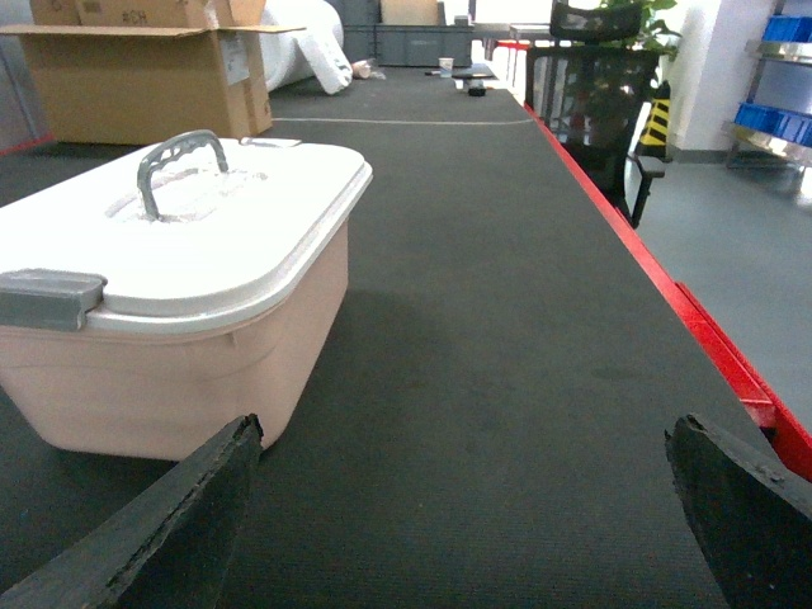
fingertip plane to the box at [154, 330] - 14 cm
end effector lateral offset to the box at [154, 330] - Left by 15 cm
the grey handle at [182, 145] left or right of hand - Left
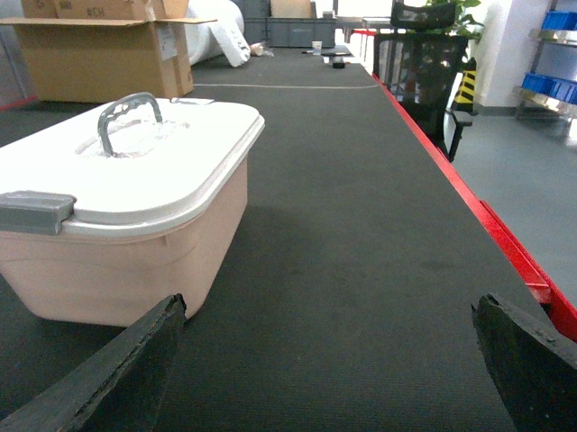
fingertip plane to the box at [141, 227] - 15 cm
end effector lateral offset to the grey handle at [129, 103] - Left by 19 cm
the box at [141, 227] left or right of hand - Left
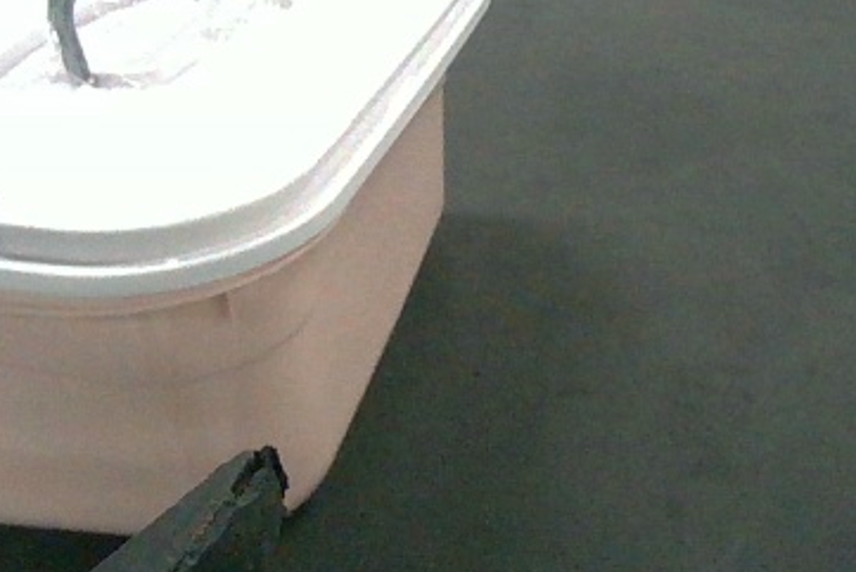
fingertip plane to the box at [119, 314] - 14 cm
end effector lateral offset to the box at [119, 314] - Left by 14 cm
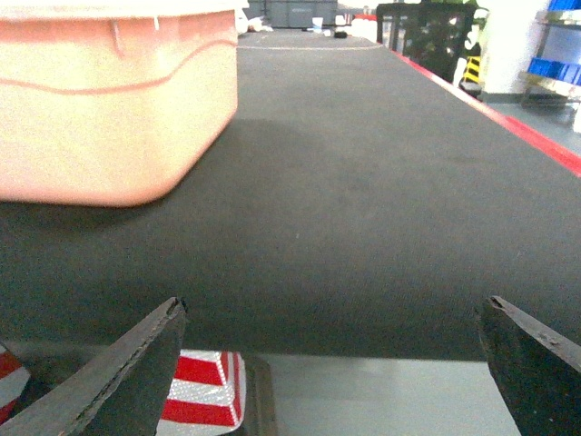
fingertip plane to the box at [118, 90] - 17 cm
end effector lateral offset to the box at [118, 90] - Left by 13 cm
